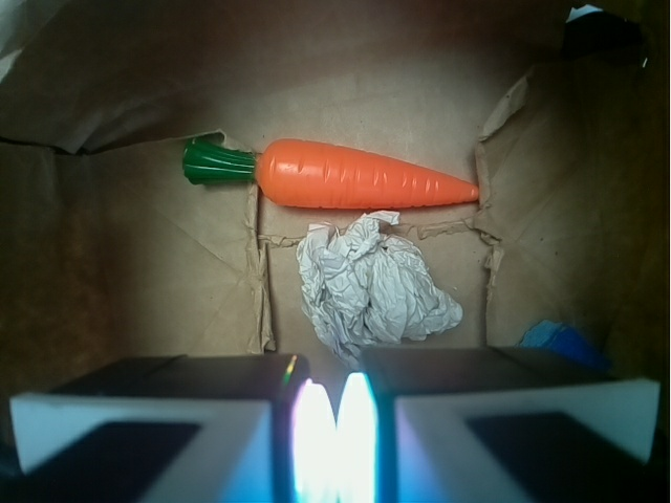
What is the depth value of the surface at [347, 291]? 13.8 cm
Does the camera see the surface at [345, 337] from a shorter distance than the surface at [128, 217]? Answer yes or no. yes
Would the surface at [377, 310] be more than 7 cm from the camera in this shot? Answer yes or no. yes
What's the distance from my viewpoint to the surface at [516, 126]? 14.1 cm
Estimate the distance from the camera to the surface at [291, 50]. 14.8 cm
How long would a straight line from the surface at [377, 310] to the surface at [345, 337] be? 1.8 cm
